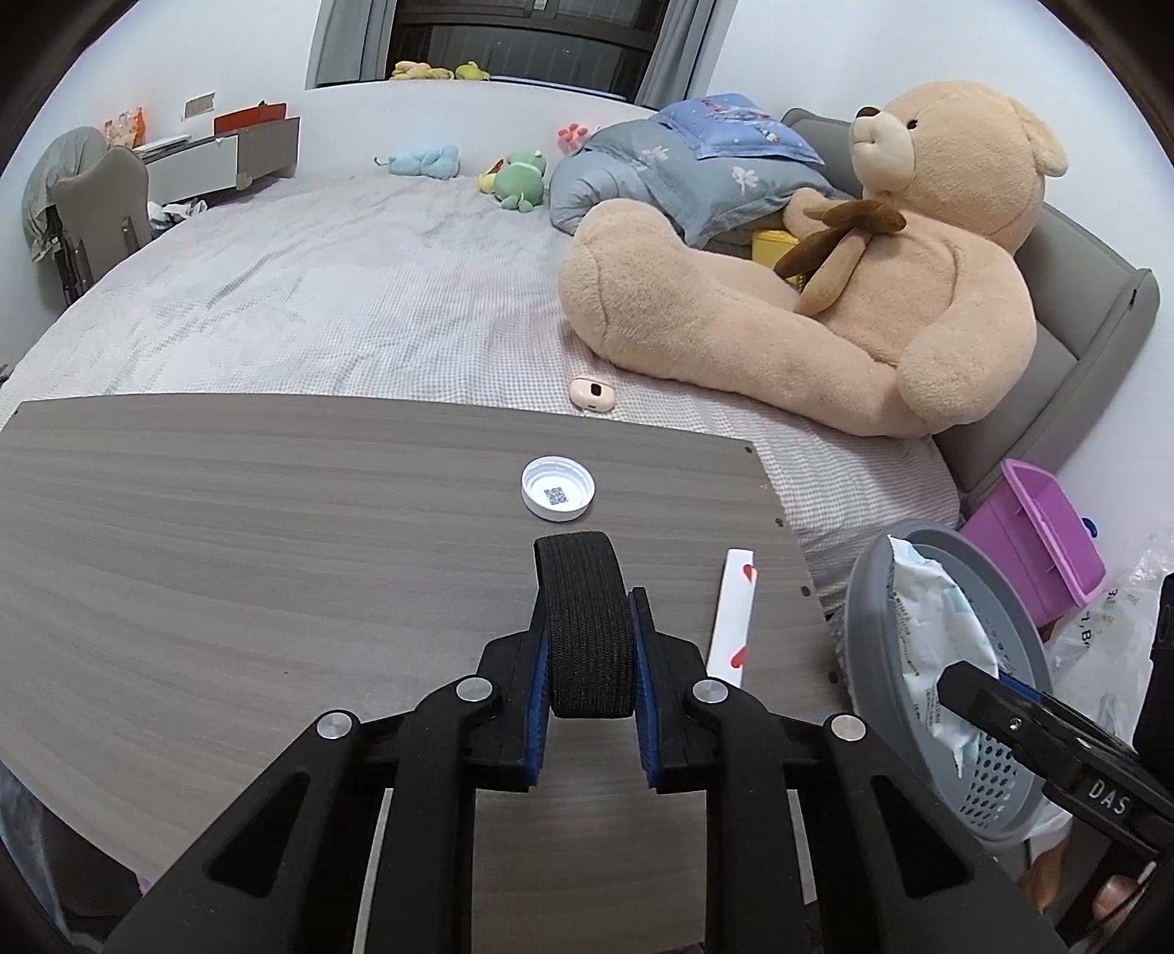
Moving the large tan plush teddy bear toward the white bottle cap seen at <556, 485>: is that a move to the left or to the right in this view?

Left

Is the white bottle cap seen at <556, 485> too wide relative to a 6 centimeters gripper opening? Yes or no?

No

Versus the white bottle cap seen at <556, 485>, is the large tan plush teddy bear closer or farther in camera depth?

Farther

